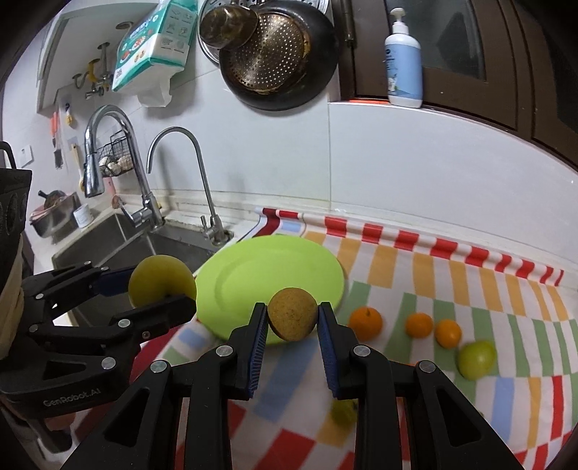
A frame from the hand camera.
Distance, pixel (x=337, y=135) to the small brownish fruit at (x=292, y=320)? 13.1 in
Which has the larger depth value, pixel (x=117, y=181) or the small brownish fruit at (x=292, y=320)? pixel (x=117, y=181)
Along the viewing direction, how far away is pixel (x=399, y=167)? 12.7 in
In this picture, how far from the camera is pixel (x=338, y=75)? 12.5 in
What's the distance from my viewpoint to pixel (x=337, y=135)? 13.3 in
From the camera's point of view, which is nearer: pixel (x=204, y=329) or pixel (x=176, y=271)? pixel (x=176, y=271)
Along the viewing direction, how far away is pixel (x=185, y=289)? 5.4 in
